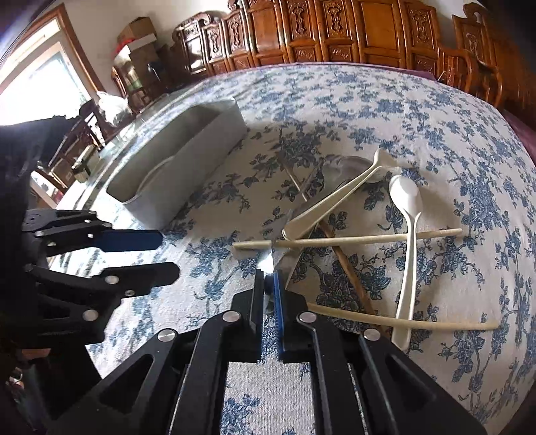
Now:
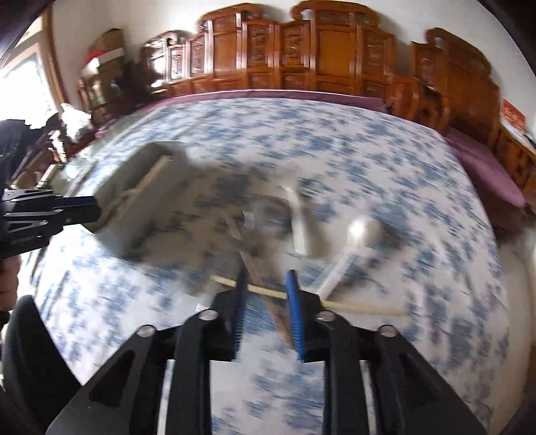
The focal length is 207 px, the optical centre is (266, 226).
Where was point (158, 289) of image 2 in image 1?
[203, 270]
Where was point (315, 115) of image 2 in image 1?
[375, 80]
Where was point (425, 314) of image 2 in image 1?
[514, 309]
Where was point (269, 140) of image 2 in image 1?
[332, 101]
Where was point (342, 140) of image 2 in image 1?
[410, 104]
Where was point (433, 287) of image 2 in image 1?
[521, 277]
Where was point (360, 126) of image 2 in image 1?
[424, 93]
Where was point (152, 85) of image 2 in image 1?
[191, 66]
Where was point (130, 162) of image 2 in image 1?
[171, 125]
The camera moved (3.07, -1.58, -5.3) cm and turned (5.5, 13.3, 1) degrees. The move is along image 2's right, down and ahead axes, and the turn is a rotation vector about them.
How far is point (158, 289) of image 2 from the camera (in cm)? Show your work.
In image 1: (203, 270)
Lens distortion: too large to triangulate
Depth ~ 20.0 cm
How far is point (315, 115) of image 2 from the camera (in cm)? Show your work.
In image 1: (375, 80)
Lens distortion: too large to triangulate
Depth ~ 45.8 cm
